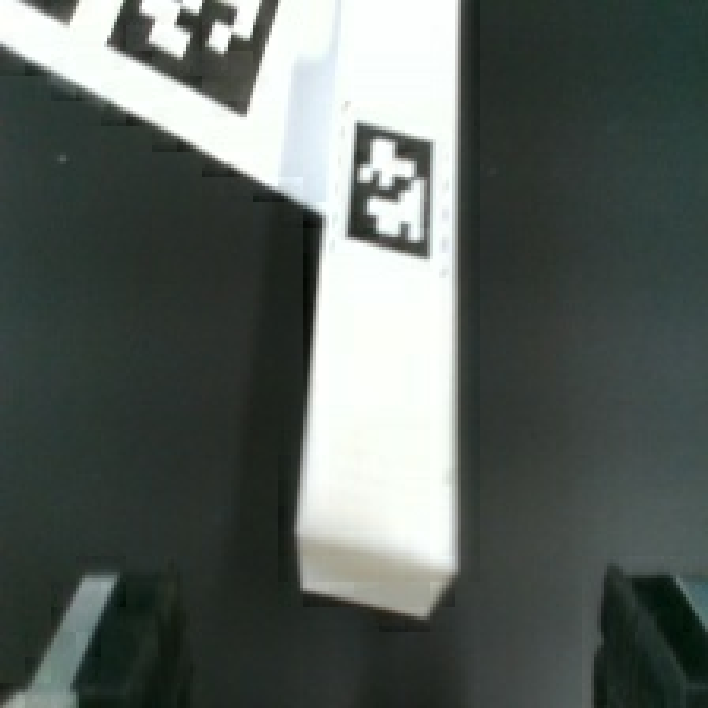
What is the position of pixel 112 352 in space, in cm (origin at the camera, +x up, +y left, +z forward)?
(-0.1, 6.7, 13.7)

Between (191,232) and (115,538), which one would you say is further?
(191,232)

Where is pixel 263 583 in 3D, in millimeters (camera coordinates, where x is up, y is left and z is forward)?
(-33, 24, 124)

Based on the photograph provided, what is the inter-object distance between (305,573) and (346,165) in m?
0.056

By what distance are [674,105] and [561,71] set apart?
0.041 metres

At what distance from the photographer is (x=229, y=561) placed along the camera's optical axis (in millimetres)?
125

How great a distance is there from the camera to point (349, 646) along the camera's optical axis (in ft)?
0.400

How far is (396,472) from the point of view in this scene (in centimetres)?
10.3

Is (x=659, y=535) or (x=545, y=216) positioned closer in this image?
(x=659, y=535)

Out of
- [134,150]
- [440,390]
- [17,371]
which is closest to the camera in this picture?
[440,390]

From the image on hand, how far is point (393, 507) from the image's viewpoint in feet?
0.330

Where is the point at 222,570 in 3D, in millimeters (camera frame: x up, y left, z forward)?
(-31, 34, 124)

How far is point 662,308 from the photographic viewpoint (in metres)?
0.154

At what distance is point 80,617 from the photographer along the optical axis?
0.238 feet

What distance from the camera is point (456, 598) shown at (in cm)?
12.7

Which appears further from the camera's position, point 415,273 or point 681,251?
point 681,251

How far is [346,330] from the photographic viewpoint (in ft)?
0.362

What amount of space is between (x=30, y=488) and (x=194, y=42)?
92 millimetres

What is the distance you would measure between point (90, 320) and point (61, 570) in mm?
39

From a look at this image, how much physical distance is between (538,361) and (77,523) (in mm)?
126

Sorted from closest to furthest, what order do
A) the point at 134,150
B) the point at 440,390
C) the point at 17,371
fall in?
the point at 440,390 < the point at 17,371 < the point at 134,150

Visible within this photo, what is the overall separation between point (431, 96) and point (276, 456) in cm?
6.7

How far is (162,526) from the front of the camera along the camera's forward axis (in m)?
0.126
